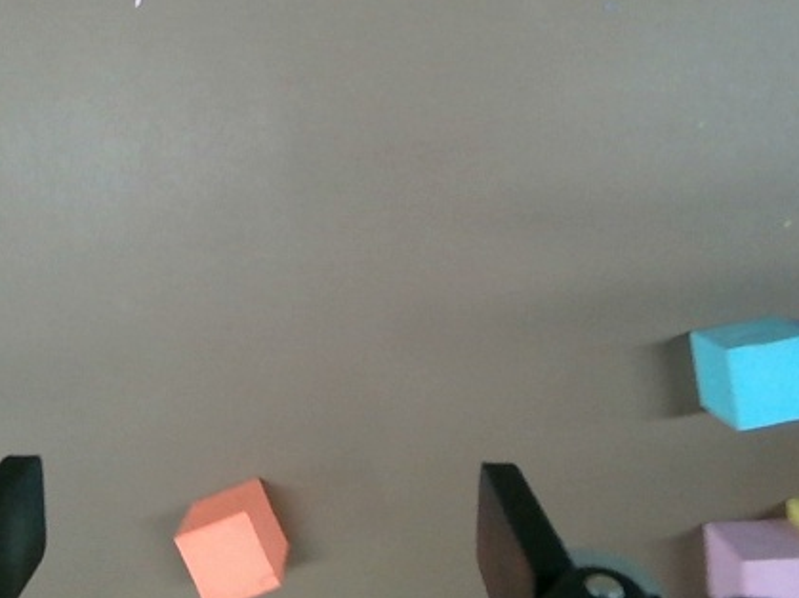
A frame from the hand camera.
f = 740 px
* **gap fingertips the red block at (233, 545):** 42 cm
